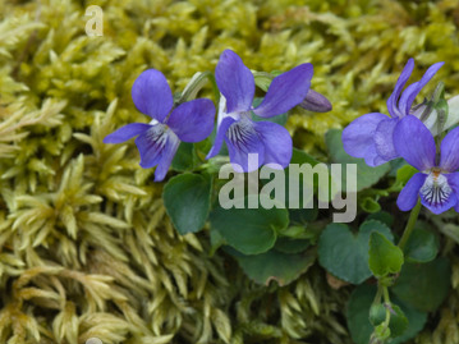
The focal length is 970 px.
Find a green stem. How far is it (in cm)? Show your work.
Position in the image: (409, 225)
Endpoints: (400, 248), (420, 201)
Apparent span = √((420 - 400)² + (248 - 201)²) = 51 px
Actual span ≈ 1.1 cm
Depth = focal length × actual span / apparent span = 970 × 1.1 / 51 = 20.9 cm
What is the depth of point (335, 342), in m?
0.241
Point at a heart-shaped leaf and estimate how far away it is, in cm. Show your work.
Position in the image: (249, 226)
Endpoints: (212, 226), (287, 226)
Apparent span = 287 - 212 = 75 px
Actual span ≈ 1.7 cm
Depth = focal length × actual span / apparent span = 970 × 1.7 / 75 = 22.0 cm
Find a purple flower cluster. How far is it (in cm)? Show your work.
Position in the image: (229, 117)
Endpoints: (104, 140), (329, 104)
Apparent span = √((329 - 104)² + (140 - 104)²) = 228 px
Actual span ≈ 4.4 cm
Depth = focal length × actual span / apparent span = 970 × 4.4 / 228 = 18.7 cm
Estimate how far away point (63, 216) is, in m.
0.226
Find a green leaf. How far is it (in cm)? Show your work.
Position in the image: (275, 266)
Endpoints: (241, 266), (312, 262)
Apparent span = √((312 - 241)² + (266 - 262)²) = 71 px
Actual span ≈ 1.7 cm
Depth = focal length × actual span / apparent span = 970 × 1.7 / 71 = 23.2 cm
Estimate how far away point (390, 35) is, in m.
0.255
